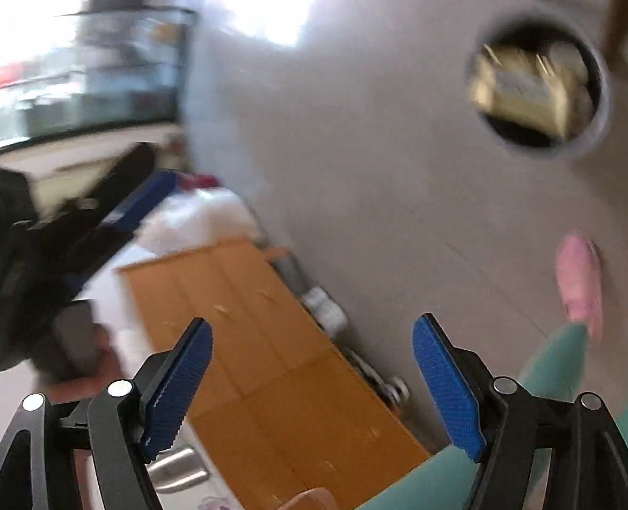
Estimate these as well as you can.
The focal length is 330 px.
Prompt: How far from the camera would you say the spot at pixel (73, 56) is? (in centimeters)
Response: 141.1 centimeters

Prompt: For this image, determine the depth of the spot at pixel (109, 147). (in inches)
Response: 70.6 inches

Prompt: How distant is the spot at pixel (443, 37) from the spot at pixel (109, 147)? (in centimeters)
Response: 205.9 centimeters

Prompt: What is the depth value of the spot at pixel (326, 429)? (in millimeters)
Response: 839 millimeters

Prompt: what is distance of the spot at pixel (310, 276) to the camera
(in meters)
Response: 1.279 meters

